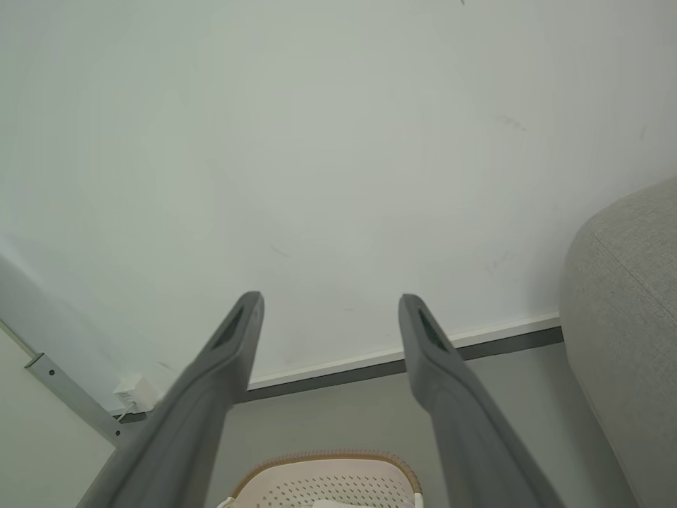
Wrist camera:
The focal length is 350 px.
Which sits closer to the camera, the point at (185, 243) or the point at (190, 131), in this frame? Tell me briefly. Should be the point at (190, 131).
What's the depth of the point at (490, 232) in this frame (mm)? Answer in a sentence. It's roughly 571 mm from the lens.
What's the distance between the point at (190, 131) and the point at (185, 243) (mm)? Tell me briefly. roughly 216 mm
Camera-to-point at (49, 66) range (mm)? Tell me briefly. 551 mm from the camera.
Looking at this photo, what's the depth of the point at (309, 314) (mm)? Answer in a sentence. It's 715 mm away.
For my depth test, please say which of the point at (130, 367) and the point at (595, 156) is the farther object. Answer in a sentence. The point at (130, 367) is deeper.
